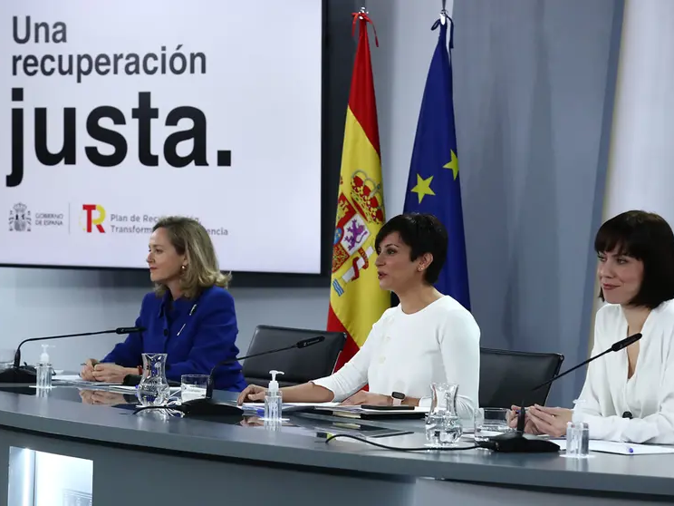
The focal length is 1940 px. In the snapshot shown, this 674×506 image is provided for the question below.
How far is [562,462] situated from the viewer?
3.72 metres

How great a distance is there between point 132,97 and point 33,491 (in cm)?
497

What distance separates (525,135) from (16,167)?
2.98 meters

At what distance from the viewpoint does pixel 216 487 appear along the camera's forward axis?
169 inches

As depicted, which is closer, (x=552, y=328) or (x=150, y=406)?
(x=150, y=406)

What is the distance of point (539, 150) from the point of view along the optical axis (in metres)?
8.70

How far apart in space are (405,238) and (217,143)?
359 cm

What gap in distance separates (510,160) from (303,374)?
225 cm

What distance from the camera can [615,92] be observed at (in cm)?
812

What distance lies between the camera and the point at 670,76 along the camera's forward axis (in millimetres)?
7454

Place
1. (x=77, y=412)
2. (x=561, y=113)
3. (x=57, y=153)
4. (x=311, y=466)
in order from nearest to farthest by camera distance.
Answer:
(x=311, y=466) < (x=77, y=412) < (x=561, y=113) < (x=57, y=153)

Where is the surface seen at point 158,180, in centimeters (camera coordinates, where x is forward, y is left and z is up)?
(982, 90, 37)

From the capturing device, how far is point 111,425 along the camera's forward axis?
4.52 metres

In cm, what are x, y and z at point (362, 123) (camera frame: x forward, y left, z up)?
(889, -12, 59)

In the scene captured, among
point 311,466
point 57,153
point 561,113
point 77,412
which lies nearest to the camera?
point 311,466

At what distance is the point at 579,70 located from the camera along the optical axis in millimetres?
8549

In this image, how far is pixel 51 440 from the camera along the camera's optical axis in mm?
4926

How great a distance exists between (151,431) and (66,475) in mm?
682

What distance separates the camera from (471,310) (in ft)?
29.3

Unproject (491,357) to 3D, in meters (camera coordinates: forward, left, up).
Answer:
(6.02, -0.48, -0.32)

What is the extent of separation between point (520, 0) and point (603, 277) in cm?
411

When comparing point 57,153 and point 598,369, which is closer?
point 598,369

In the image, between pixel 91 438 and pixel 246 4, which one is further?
pixel 246 4
